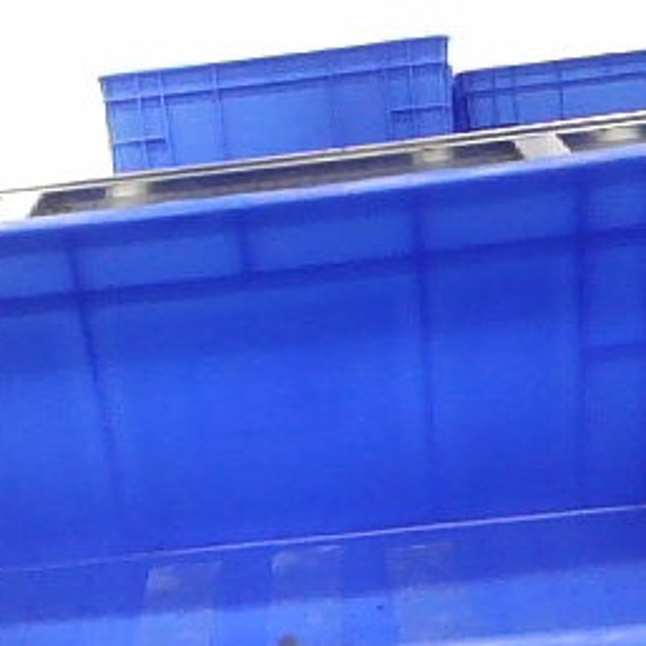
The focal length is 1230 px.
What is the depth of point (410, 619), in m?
0.494
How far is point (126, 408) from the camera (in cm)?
52.7
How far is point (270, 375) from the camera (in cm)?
51.9
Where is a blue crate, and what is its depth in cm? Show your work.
Pixel: (383, 91)
Edge pixels: (109, 125), (448, 84)
Span in pixels = √((448 - 109)² + (125 - 84)²) = 341 px
Real span ≈ 42.9 cm
Distance from the camera = focal length × real span / span in pixels = 1230 × 42.9 / 341 = 154.7 cm
